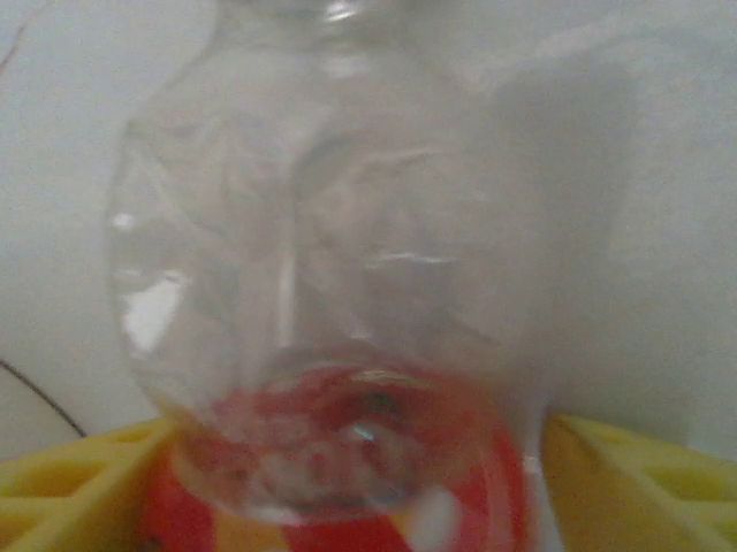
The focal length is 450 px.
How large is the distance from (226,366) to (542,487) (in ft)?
0.241

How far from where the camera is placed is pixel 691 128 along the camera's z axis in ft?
0.234

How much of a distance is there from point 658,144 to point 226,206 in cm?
8.2

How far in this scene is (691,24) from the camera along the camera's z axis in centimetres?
6.8

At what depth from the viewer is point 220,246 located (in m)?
0.100

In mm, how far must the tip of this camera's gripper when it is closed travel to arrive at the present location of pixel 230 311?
41

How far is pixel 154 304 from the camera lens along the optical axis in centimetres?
11.2

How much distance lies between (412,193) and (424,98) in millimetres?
17

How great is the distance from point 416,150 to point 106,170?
7.9 centimetres

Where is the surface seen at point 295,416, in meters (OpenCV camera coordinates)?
(-0.013, 0.026, 0.082)

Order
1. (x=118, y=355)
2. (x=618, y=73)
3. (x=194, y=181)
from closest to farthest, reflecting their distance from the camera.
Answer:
(x=618, y=73) → (x=194, y=181) → (x=118, y=355)

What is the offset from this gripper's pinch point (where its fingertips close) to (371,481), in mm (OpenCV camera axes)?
(0, 2, -15)

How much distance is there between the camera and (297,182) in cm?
9.0

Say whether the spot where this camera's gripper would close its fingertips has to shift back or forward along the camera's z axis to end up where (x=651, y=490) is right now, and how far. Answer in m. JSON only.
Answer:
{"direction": "back", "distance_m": 0.031}

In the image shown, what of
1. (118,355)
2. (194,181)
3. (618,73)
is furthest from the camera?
(118,355)

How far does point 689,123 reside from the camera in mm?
71

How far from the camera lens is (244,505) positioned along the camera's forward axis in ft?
0.248

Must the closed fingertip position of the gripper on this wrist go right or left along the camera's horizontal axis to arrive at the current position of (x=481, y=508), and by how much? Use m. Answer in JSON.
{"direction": "right", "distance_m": 0.020}

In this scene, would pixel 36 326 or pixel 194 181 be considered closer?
pixel 194 181

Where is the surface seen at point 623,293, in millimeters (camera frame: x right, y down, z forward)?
(46, 3, 81)

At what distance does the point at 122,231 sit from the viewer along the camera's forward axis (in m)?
0.113

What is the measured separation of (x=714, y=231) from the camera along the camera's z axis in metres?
0.074

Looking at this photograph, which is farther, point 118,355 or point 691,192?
point 118,355

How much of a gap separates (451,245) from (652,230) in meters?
0.034

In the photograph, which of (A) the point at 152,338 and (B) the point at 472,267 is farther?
(A) the point at 152,338

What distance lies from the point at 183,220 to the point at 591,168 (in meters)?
0.085

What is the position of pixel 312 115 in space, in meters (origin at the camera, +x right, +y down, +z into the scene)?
(-0.010, -0.031, 0.087)
